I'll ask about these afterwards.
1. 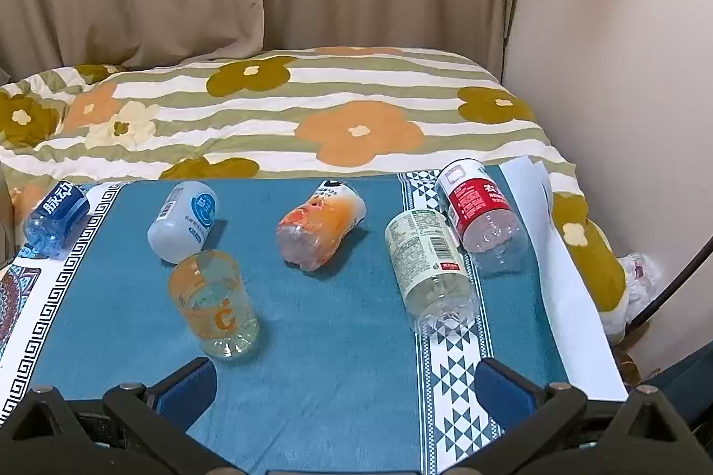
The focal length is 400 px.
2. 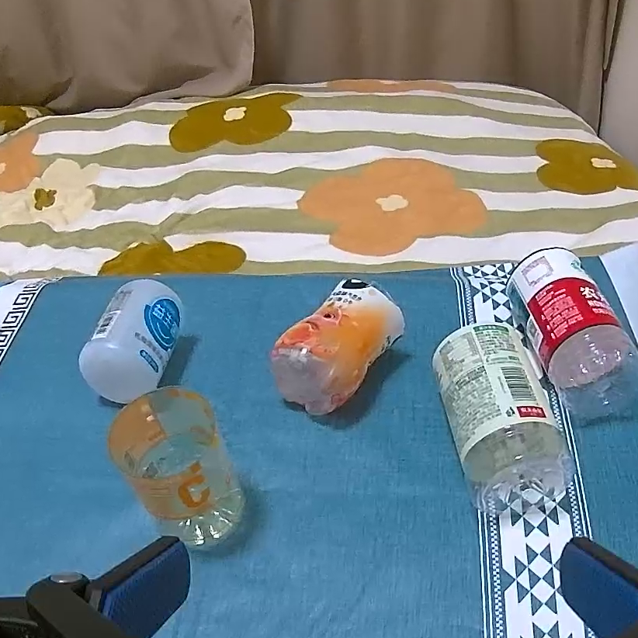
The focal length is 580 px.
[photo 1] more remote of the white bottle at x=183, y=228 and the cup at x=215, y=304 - The white bottle.
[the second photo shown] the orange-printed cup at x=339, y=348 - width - 5.2 centimeters.
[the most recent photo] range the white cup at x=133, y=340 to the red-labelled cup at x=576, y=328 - 28.9 centimeters.
